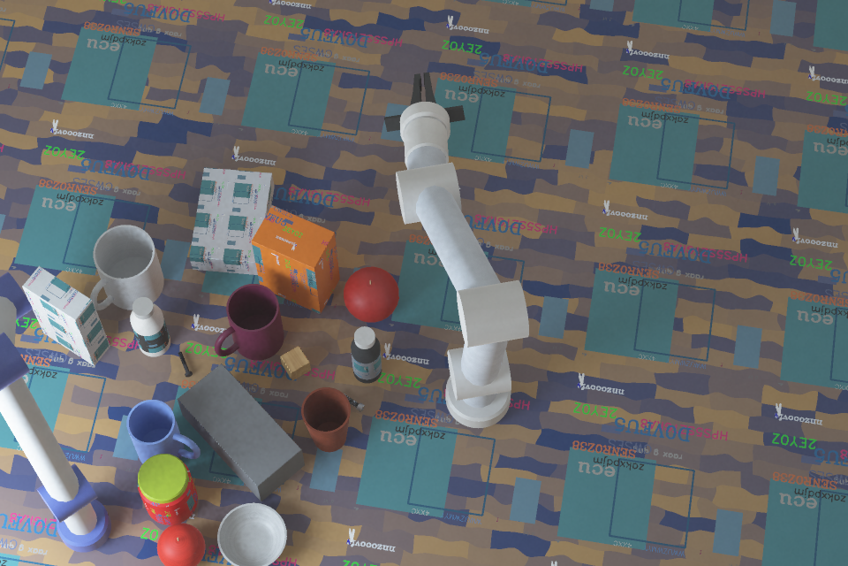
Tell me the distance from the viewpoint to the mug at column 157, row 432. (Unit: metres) The mug at column 157, row 432 sits about 2.85 m away.
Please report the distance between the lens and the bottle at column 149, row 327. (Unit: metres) Its depth is about 2.82 m.
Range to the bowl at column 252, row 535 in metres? Looks like 2.78 m.
